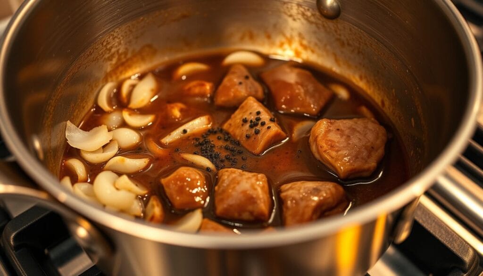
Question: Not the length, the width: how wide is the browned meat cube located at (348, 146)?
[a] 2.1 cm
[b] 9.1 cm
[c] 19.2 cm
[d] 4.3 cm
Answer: d

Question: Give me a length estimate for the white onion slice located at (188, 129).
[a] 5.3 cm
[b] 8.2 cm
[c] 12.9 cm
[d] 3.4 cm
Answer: d

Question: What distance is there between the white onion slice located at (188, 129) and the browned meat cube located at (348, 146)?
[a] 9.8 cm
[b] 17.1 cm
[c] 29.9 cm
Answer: a

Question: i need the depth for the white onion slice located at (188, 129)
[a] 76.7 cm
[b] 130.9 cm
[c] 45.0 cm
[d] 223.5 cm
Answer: c

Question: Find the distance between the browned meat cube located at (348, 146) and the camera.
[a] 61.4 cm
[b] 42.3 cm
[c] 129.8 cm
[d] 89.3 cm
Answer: b

